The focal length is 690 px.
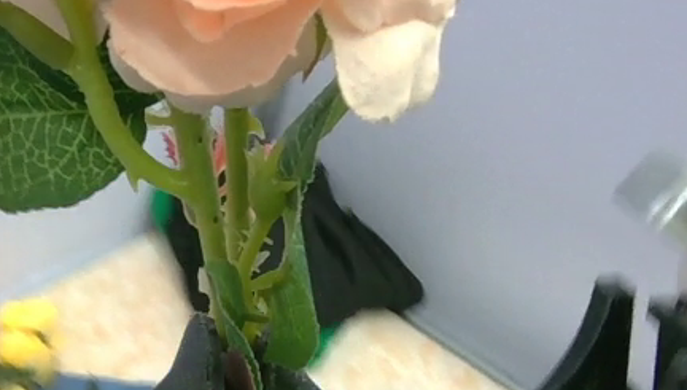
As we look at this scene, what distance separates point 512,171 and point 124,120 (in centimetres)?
69.5

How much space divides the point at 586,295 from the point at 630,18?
27.9 cm

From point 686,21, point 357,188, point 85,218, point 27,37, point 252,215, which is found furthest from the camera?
point 357,188

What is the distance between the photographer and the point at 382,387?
28.04 inches

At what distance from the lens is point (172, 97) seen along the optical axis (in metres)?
0.078

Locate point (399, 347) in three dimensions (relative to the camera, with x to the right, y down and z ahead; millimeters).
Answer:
(60, 170, 768)

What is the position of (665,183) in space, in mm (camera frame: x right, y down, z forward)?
(117, -3, 272)

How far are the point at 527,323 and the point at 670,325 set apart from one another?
1.751ft

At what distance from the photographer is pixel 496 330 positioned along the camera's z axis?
83.1cm

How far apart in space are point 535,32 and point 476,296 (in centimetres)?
30.4

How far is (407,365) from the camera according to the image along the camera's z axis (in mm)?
749

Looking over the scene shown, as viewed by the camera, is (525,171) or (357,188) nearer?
(525,171)

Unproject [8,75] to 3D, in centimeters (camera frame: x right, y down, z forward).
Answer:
(-4.9, -1.7, 9.5)

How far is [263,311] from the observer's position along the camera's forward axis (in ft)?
0.370

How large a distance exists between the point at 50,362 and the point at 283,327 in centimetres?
55.2

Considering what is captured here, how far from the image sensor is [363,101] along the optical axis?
0.079 metres

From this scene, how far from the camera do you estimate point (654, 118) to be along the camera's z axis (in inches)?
26.43

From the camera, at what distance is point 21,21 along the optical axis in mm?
83

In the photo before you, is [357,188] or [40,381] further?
[357,188]

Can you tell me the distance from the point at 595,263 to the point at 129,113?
0.713m

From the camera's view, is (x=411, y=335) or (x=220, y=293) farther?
(x=411, y=335)

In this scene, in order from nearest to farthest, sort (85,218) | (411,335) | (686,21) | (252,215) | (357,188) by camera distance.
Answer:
(252,215) → (686,21) → (85,218) → (411,335) → (357,188)

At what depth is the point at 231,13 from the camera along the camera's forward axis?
2.90 inches
